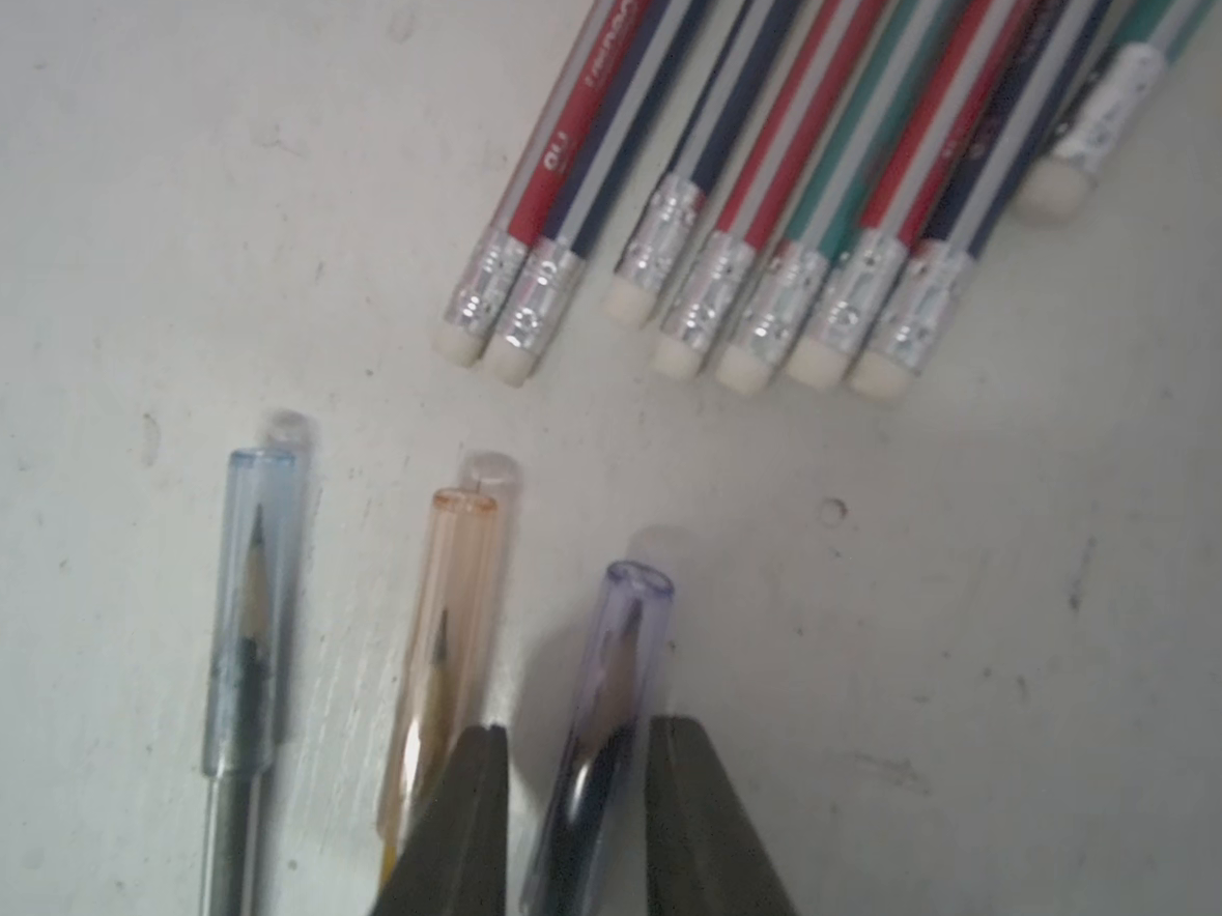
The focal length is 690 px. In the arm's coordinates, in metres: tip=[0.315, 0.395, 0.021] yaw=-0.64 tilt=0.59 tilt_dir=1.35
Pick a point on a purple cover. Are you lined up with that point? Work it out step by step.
Purple cover: at (625, 647)
Spot straight below the gripper: (559, 748)
Error right in the picture ≈ 0.010 m
Error up in the picture ≈ 0.015 m
Picture right, in the arm's axes = (cos(yaw), sin(yaw)) = (cos(-0.64), sin(-0.64)) = (0.802, -0.597)
Picture up, in the arm's axes = (-sin(yaw), cos(yaw)) = (0.597, 0.802)
Move = error right × picture right + error up × picture up = 0.010 × (0.802, -0.597) + 0.015 × (0.597, 0.802) = (0.017, 0.006) m
Target = tip + move = (0.315, 0.395) + (0.017, 0.006) = (0.332, 0.401) m
Distance to move = √(0.017² + 0.006²) = 0.018 m
Lined up (within 0.02 m)? 0.018 < 0.02, so yes
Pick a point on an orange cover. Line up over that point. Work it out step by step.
Orange cover: at (458, 579)
Spot straight below the gripper: (559, 748)
Error right in the picture ≈ -0.015 m
Error up in the picture ≈ 0.022 m
Picture right, in the arm's axes = (cos(yaw), sin(yaw)) = (cos(-0.64), sin(-0.64)) = (0.802, -0.597)
Picture up, in the arm's axes = (-sin(yaw), cos(yaw)) = (0.597, 0.802)
Move = error right × picture right + error up × picture up = -0.015 × (0.802, -0.597) + 0.022 × (0.597, 0.802) = (0.001, 0.027) m
Target = tip + move = (0.315, 0.395) + (0.001, 0.027) = (0.316, 0.422) m
Distance to move = √(0.001² + 0.027²) = 0.027 m
Already lined up (within 0.02 m)? 0.027 ≥ 0.02, so no
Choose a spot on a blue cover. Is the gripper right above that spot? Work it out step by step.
Blue cover: at (259, 559)
Spot straight below the gripper: (559, 748)
Error right in the picture ≈ -0.052 m
Error up in the picture ≈ 0.023 m
Picture right, in the arm's axes = (cos(yaw), sin(yaw)) = (cos(-0.64), sin(-0.64)) = (0.802, -0.597)
Picture up, in the arm's axes = (-sin(yaw), cos(yaw)) = (0.597, 0.802)
Move = error right × picture right + error up × picture up = -0.052 × (0.802, -0.597) + 0.023 × (0.597, 0.802) = (-0.028, 0.049) m
Target = tip + move = (0.315, 0.395) + (-0.028, 0.049) = (0.287, 0.444) m
Distance to move = √((-0.028)² + 0.049²) = 0.056 m
Lined up (within 0.02 m)? 0.056 ≥ 0.02, so no
